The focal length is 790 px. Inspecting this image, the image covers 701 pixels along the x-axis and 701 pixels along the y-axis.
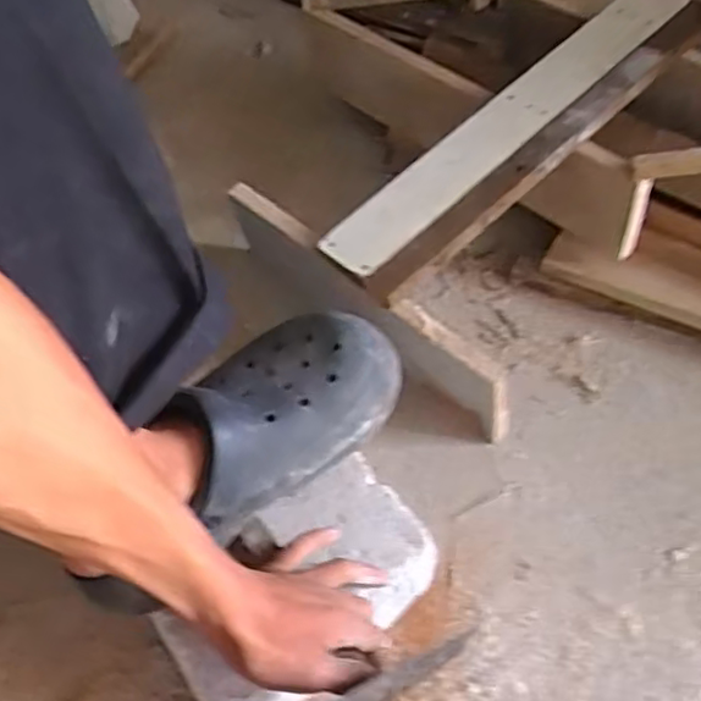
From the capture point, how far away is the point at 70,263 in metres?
0.396

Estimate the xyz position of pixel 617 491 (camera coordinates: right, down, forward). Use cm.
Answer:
(24.3, 12.8, 72.4)

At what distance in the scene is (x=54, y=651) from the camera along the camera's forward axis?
23.92 inches

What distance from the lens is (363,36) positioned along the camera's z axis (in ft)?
3.180

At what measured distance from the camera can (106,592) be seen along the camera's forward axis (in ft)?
1.728

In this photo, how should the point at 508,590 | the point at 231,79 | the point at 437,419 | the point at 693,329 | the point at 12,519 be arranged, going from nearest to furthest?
the point at 12,519 → the point at 508,590 → the point at 437,419 → the point at 693,329 → the point at 231,79

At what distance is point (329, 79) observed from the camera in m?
1.071

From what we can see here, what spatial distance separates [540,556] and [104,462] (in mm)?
440

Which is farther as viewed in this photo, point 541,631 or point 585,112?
point 585,112

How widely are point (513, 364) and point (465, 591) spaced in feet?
0.885

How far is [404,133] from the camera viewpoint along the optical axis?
103.6cm

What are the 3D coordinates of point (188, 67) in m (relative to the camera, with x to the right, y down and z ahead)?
(-0.264, -0.461, 1.276)

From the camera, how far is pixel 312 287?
788 millimetres

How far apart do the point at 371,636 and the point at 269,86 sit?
2.905 feet

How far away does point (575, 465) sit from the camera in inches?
29.31

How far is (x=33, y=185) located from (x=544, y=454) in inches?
21.15

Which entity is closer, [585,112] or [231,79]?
[585,112]

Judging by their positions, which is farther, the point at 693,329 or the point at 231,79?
the point at 231,79

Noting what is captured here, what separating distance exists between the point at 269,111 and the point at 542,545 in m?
0.799

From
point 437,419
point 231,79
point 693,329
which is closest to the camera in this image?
point 437,419

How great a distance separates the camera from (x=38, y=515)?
1.120ft

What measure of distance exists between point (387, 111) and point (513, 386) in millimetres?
429

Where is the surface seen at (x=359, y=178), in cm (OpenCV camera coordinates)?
(1.3, -24.7, 113.2)
